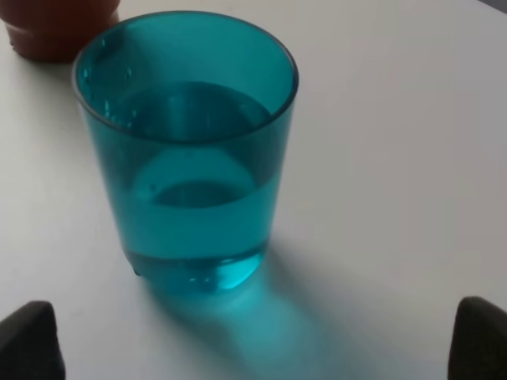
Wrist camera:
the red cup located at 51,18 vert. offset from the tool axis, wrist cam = 4.8 centimeters up
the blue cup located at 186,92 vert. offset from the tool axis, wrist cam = 3.0 centimeters up
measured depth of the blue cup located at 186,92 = 20.3 centimeters
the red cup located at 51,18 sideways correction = 10.4 centimeters to the left
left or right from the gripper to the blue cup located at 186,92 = Left
